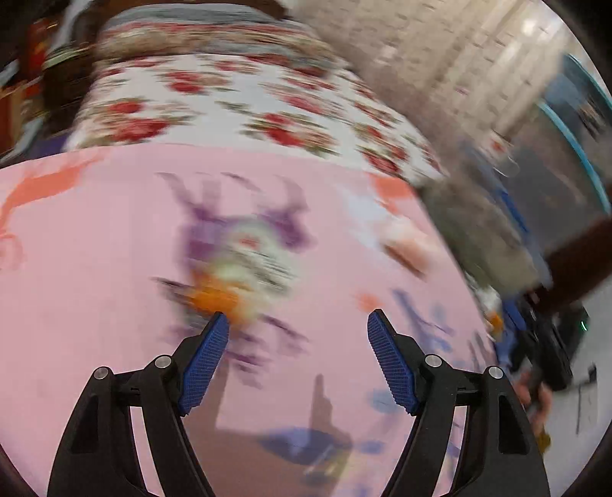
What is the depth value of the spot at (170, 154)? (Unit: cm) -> Approx. 25.6 cm
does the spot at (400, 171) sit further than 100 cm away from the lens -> No
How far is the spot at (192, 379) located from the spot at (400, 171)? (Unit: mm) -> Approx. 808 mm
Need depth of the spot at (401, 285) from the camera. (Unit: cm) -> Approx. 29.9 cm
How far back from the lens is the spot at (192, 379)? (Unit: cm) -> Approx. 6.8 cm
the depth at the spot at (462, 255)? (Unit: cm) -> Approx. 56.1 cm
